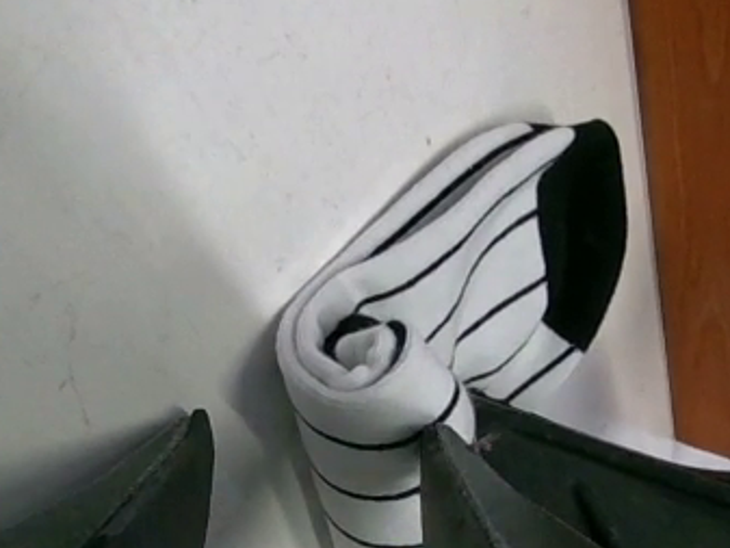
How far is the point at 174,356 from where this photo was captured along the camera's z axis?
144mm

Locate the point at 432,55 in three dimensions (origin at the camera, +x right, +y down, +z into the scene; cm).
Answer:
(1.4, -4.7, 18.6)

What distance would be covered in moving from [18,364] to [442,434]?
65mm

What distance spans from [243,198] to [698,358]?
28.8 cm

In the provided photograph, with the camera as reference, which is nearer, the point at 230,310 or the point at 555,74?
the point at 230,310

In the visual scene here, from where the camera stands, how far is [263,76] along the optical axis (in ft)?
0.48

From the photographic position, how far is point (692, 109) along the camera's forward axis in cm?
28.0

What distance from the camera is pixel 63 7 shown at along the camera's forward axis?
11.5 cm

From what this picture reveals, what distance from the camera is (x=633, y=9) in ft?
0.87

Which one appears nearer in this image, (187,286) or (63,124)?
(63,124)

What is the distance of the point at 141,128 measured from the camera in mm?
129

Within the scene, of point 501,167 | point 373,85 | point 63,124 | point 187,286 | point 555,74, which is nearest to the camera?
point 63,124

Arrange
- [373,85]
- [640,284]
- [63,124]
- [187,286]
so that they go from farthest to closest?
[640,284], [373,85], [187,286], [63,124]

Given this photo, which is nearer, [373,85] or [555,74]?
[373,85]

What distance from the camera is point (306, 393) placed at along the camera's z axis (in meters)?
0.15

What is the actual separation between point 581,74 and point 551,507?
0.414ft

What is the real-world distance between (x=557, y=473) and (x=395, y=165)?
7.8 centimetres

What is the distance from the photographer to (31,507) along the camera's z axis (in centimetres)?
12.7

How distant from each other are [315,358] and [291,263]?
0.02 meters

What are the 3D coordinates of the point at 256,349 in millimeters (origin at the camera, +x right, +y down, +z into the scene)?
(-21, 15, 161)

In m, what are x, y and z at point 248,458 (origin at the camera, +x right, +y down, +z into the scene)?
(-0.023, 0.037, 0.166)

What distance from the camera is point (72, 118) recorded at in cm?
11.9

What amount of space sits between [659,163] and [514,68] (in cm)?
11.1
